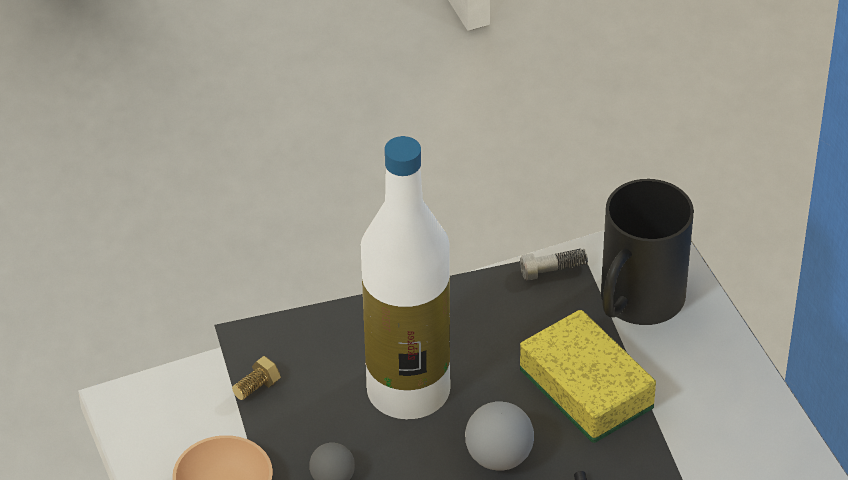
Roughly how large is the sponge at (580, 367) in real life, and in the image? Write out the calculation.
Actual span: about 11.5 cm
Edges: (543, 330), (632, 419)
Span in the image = sqrt((632 - 543)^2 + (419 - 330)^2) = 126 px
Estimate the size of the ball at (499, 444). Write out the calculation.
Actual span: about 5.9 cm
Edges: (499, 402), (499, 470)
Span in the image = 470 - 402 = 68 px
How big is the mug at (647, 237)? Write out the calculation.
Actual span: about 13.6 cm
Edges: (642, 324), (651, 179)
Span in the image = sqrt((651 - 642)^2 + (324 - 179)^2) = 145 px
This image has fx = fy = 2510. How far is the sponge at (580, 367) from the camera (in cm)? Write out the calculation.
Depth = focal length * actual span / span in the image = 2510 * 11.5 / 126 = 229.1 cm
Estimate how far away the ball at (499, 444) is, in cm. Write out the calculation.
Depth = focal length * actual span / span in the image = 2510 * 5.9 / 68 = 217.8 cm
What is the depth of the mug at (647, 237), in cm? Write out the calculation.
Depth = focal length * actual span / span in the image = 2510 * 13.6 / 145 = 235.4 cm
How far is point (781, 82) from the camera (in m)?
3.742
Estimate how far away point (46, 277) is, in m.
3.482
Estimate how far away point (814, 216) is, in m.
2.524
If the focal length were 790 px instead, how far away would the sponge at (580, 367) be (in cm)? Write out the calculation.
Depth = focal length * actual span / span in the image = 790 * 11.5 / 126 = 72.1 cm
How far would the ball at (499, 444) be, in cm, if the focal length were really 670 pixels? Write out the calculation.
Depth = focal length * actual span / span in the image = 670 * 5.9 / 68 = 58.1 cm
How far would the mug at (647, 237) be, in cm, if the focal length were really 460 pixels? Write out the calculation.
Depth = focal length * actual span / span in the image = 460 * 13.6 / 145 = 43.1 cm
